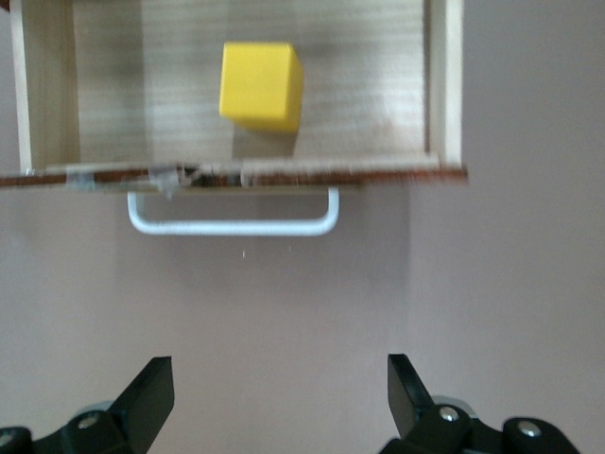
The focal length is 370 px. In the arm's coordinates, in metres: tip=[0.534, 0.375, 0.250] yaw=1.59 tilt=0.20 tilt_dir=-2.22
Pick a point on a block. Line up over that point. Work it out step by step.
Block: at (261, 85)
Going straight down, the gripper lands at: (327, 282)
Gap right in the image ≈ -0.029 m
Gap up in the image ≈ 0.158 m
Image right, in the arm's axes = (cos(yaw), sin(yaw)) = (cos(1.59), sin(1.59)) = (-0.019, 1.000)
Image up, in the arm's axes = (-sin(yaw), cos(yaw)) = (-1.000, -0.019)
Move = gap right × image right + gap up × image up = -0.029 × (-0.019, 1.000) + 0.158 × (-1.000, -0.019) = (-0.157, -0.032) m
New position = tip + move = (0.534, 0.375) + (-0.157, -0.032) = (0.377, 0.343) m
Length of the move = √((-0.157)² + (-0.032)²) = 0.160 m
Lined up before moving (within 0.02 m)? 0.160 ≥ 0.02, so no
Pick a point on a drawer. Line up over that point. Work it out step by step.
Drawer: at (369, 96)
Going straight down, the gripper lands at: (327, 282)
Gap right in the image ≈ 0.045 m
Gap up in the image ≈ 0.163 m
Image right, in the arm's axes = (cos(yaw), sin(yaw)) = (cos(1.59), sin(1.59)) = (-0.019, 1.000)
Image up, in the arm's axes = (-sin(yaw), cos(yaw)) = (-1.000, -0.019)
Move = gap right × image right + gap up × image up = 0.045 × (-0.019, 1.000) + 0.163 × (-1.000, -0.019) = (-0.164, 0.042) m
New position = tip + move = (0.534, 0.375) + (-0.164, 0.042) = (0.370, 0.417) m
Length of the move = √((-0.164)² + 0.042²) = 0.169 m
Lined up before moving (within 0.02 m)? 0.169 ≥ 0.02, so no
